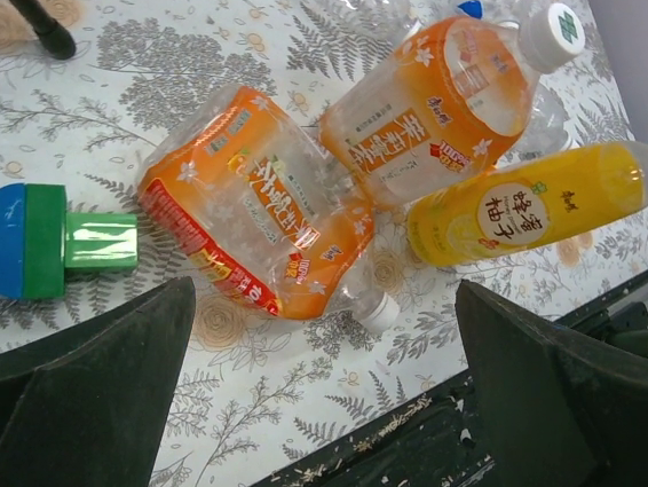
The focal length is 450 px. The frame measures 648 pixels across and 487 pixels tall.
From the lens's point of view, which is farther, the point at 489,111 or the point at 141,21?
the point at 141,21

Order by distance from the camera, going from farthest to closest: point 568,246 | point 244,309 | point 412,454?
point 568,246
point 412,454
point 244,309

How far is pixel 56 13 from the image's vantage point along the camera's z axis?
301mm

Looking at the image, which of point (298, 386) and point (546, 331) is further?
point (298, 386)

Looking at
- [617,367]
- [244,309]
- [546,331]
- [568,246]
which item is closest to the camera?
[617,367]

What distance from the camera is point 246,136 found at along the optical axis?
26.9 cm

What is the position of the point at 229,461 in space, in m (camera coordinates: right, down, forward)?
(-0.064, 0.147, 0.304)

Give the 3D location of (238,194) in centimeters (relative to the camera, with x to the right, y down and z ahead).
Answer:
(-5.1, -3.0, 27.1)

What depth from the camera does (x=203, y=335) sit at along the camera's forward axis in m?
0.310

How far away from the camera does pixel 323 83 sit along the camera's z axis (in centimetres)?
39.3

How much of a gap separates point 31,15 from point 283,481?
341 millimetres

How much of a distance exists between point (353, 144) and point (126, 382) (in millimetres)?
253

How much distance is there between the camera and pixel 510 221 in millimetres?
311

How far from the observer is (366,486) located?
352 millimetres

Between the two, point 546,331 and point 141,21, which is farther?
point 141,21

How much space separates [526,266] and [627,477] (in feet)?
1.450

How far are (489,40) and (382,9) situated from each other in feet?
0.768

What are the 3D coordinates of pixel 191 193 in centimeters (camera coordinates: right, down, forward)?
(-7.4, -2.8, 25.3)

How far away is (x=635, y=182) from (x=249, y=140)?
225mm

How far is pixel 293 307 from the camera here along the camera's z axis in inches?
11.36

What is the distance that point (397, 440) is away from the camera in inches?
14.69

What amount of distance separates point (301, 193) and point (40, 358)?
0.232 meters

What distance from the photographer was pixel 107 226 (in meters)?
0.264
